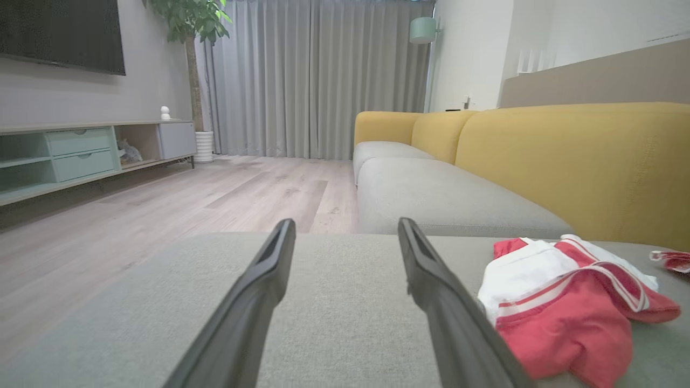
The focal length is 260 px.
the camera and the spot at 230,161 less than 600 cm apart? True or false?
true
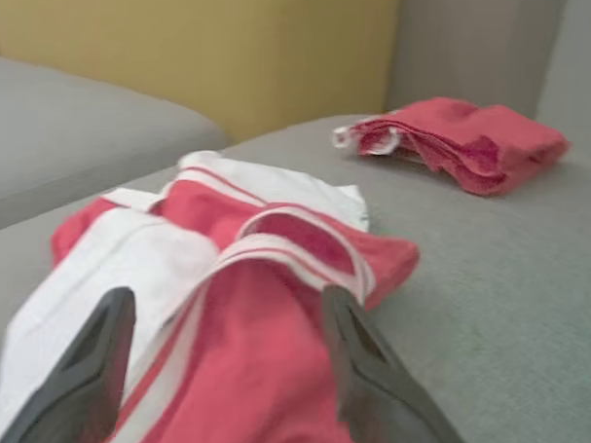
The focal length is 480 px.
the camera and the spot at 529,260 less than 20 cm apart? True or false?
false
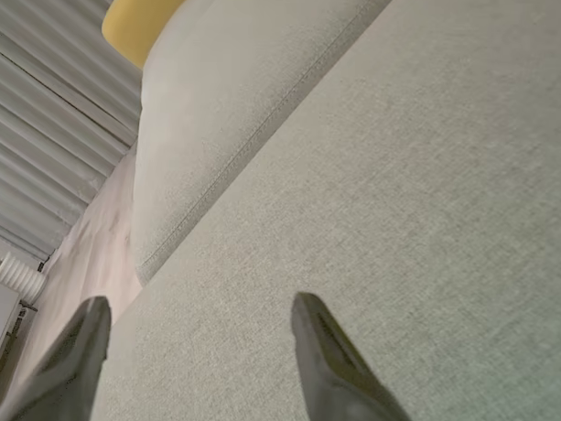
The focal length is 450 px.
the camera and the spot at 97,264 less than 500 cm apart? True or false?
true
